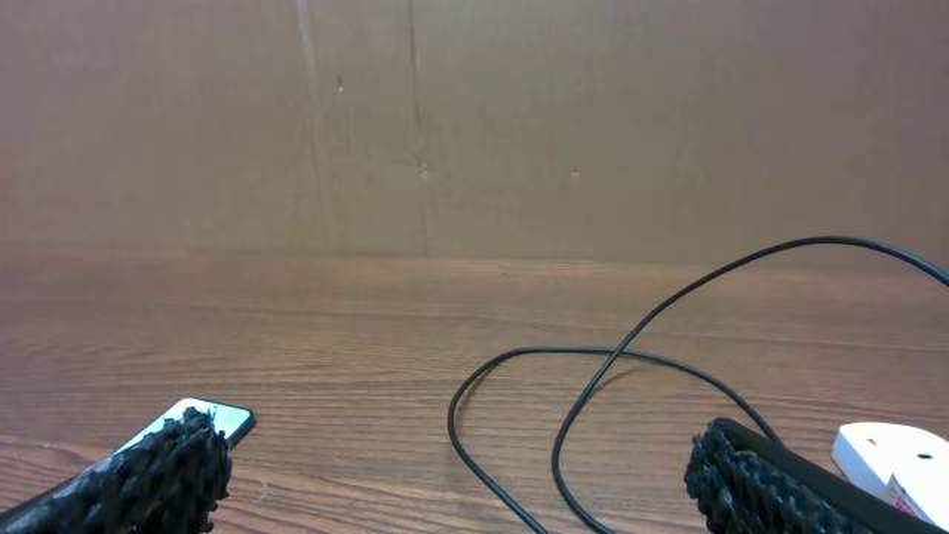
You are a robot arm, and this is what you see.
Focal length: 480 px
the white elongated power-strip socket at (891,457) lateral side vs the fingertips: Right.
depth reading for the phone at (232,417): 370 mm.
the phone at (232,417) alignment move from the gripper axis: 186 mm to the left, 190 mm down.
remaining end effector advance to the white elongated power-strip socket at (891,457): 143 mm.
